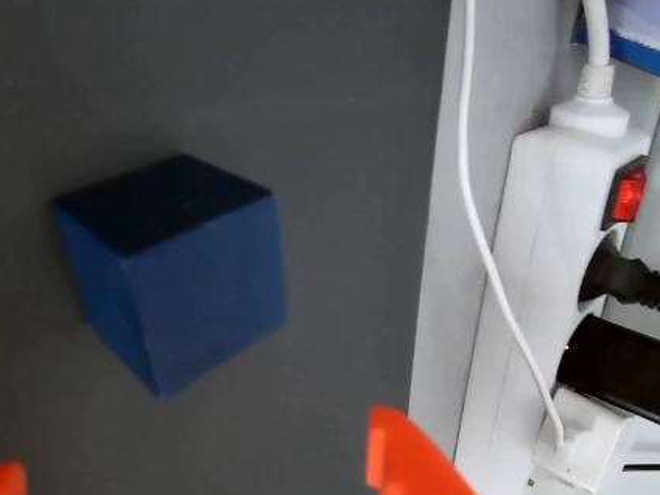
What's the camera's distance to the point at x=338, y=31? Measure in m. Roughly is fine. Approx. 0.18 metres
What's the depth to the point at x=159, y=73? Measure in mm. Approx. 140 millimetres
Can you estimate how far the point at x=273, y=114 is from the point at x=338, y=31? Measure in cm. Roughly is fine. Approx. 4 centimetres
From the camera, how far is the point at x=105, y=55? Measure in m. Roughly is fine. Approx. 0.13 metres
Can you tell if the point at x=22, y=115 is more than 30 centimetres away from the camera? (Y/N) N
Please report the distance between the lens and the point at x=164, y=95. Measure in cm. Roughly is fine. Approx. 14 centimetres
